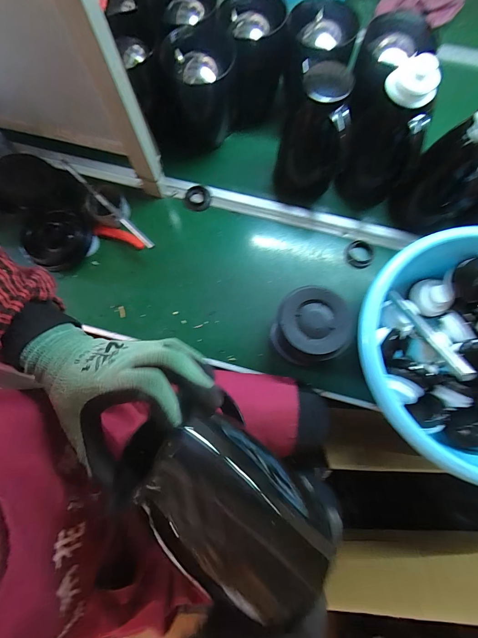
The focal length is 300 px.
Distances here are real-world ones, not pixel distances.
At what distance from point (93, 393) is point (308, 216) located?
1.863 feet

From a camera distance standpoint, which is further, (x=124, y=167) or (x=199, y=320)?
(x=124, y=167)

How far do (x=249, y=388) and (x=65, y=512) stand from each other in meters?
0.30

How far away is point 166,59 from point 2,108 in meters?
0.35

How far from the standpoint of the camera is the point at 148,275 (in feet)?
2.03

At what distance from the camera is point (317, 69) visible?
1.660 ft

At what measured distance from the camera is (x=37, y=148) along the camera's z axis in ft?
2.27

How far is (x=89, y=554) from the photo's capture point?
28.1 centimetres

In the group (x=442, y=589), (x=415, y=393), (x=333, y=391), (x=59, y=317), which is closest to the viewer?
(x=59, y=317)

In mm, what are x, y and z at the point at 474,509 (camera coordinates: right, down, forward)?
(466, 378, 589)

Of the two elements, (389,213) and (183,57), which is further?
(389,213)

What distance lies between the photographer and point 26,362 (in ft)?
0.87

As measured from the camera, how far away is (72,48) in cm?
38.9

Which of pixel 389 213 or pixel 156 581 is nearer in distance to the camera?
pixel 156 581

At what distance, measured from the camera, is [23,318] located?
0.28 metres

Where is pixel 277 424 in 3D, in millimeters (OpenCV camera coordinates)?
(59, 160, 454)

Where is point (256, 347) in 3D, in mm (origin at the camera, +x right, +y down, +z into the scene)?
(36, 55, 586)

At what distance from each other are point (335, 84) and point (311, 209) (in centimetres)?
22.7

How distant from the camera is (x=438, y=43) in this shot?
880 millimetres

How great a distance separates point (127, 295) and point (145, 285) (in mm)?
42

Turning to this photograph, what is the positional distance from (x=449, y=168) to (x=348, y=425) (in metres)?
0.55

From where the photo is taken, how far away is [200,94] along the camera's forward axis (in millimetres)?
534

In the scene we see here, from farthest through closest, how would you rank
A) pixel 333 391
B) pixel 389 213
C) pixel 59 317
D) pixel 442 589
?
pixel 389 213 > pixel 333 391 > pixel 442 589 > pixel 59 317
